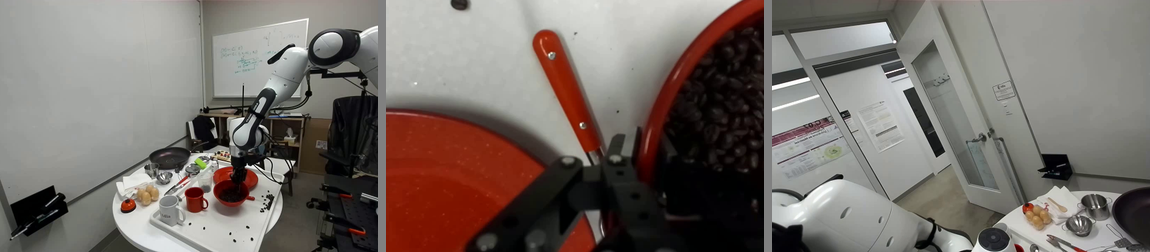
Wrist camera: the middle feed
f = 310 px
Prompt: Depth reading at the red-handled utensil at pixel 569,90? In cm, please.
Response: 19.8 centimeters

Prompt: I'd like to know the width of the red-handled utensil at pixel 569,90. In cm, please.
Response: 1.6 centimeters

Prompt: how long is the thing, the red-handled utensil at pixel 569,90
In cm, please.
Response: 8.6 centimeters

